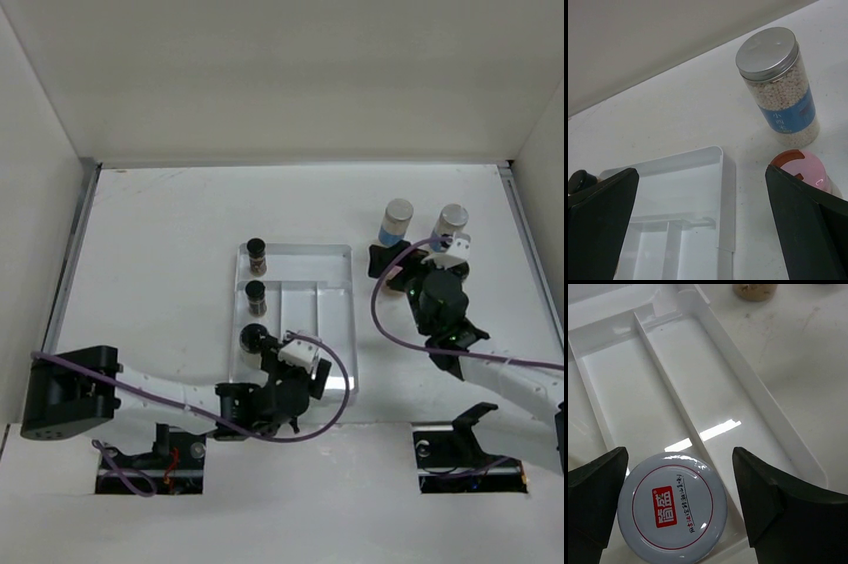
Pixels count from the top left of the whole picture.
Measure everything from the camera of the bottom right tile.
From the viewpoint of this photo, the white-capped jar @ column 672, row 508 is 0.108 meters away.
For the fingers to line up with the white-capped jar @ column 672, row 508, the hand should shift 0.002 meters to the left.
